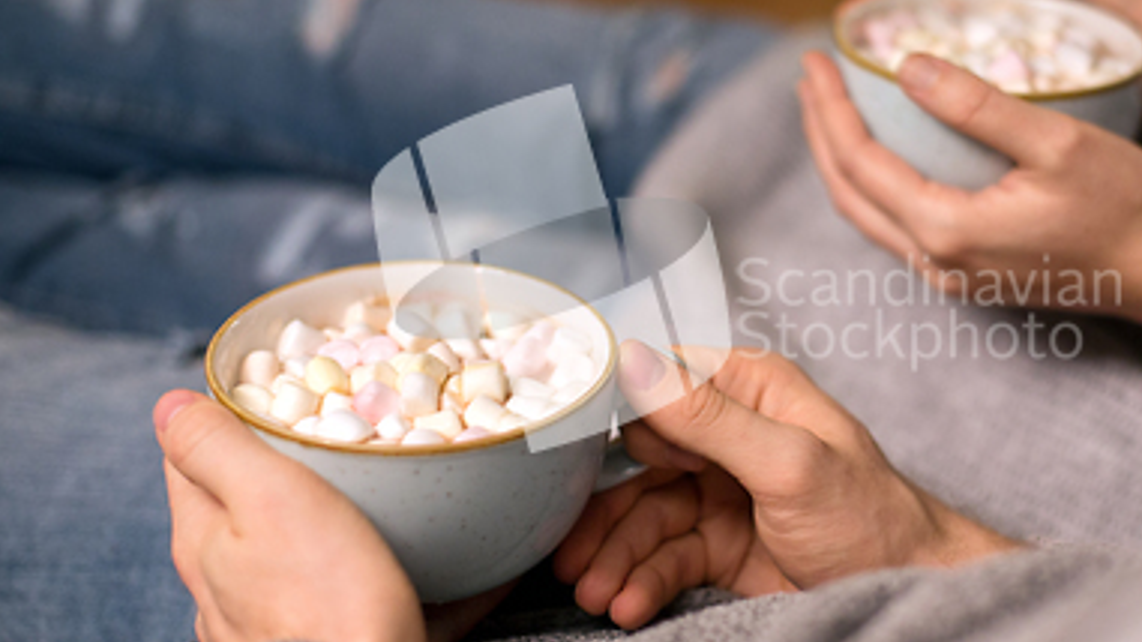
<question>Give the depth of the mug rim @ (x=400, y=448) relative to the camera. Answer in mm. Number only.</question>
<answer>434</answer>
